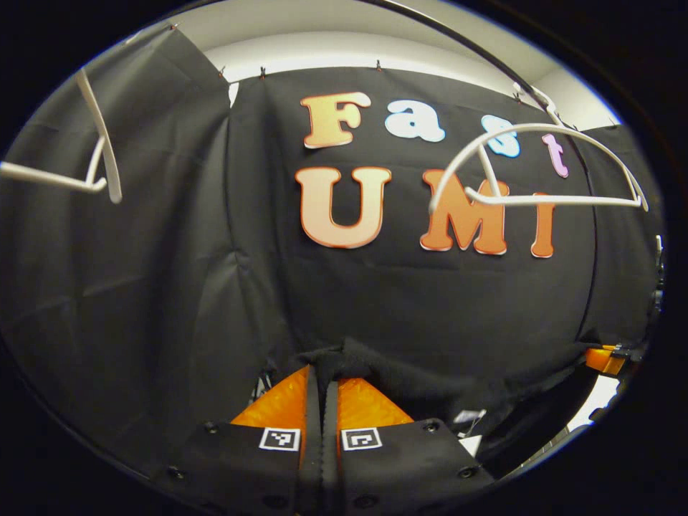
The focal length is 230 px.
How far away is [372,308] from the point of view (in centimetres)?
77.7

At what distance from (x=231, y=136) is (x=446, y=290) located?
1.091 m

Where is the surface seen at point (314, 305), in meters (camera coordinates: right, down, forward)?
(-0.106, 0.197, 0.813)

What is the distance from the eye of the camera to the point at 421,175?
713mm

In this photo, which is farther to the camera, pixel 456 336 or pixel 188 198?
pixel 456 336

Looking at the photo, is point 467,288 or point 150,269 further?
point 467,288

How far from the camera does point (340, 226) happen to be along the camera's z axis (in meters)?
0.755

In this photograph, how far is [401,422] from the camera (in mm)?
77

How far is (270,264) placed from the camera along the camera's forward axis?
844mm

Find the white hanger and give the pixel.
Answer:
[537,172]

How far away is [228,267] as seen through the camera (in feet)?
2.538

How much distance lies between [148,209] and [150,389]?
0.564 m

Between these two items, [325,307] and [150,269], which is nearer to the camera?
[150,269]

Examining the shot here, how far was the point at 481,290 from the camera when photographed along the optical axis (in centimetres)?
72.6

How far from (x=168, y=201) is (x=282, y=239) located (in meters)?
0.436

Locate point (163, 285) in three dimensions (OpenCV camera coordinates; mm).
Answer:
(-494, 87, 486)

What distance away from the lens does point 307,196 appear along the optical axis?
29.85 inches

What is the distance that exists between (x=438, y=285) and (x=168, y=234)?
873 mm
